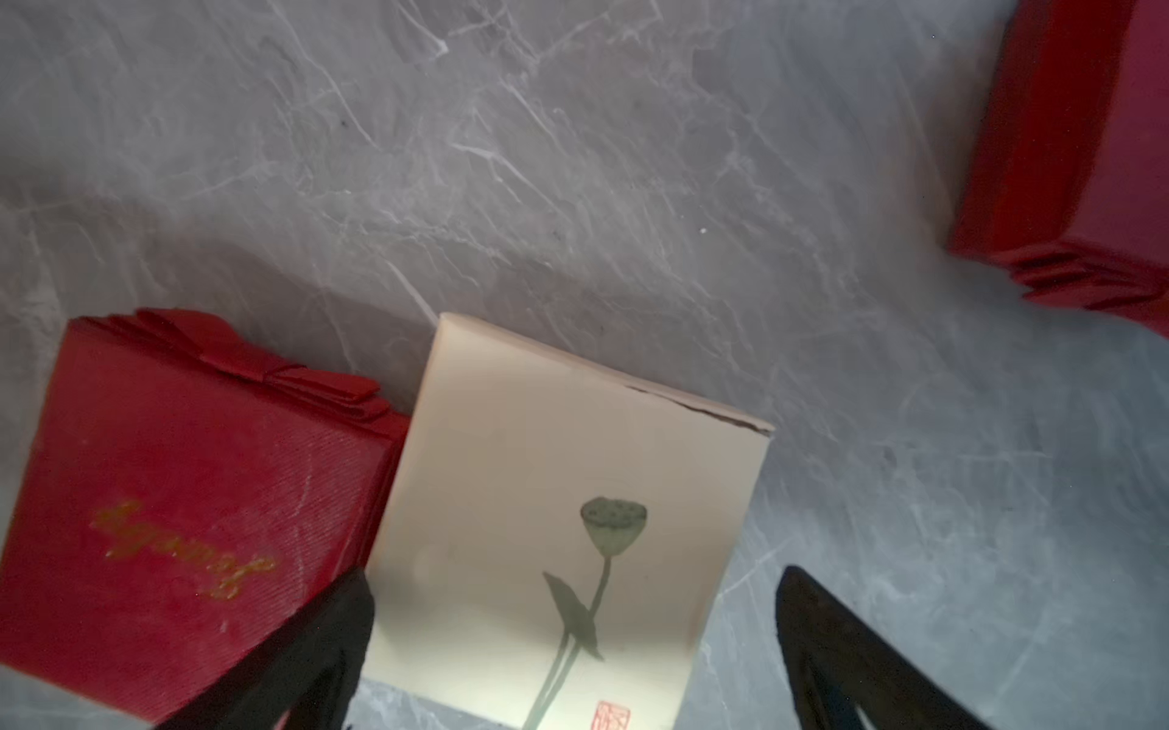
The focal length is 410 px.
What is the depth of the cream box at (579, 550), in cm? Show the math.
True size ≈ 8.5 cm
Edge pixels: (392, 489), (715, 596)
Size in the image = sqrt((715 - 392)^2 + (596 - 489)^2) = 340 px
Distance = focal length * true size / size in the image = 410 * 8.5 / 340 = 10.2 cm
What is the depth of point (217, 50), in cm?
12.9
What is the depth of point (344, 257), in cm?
13.3
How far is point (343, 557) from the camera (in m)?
0.102
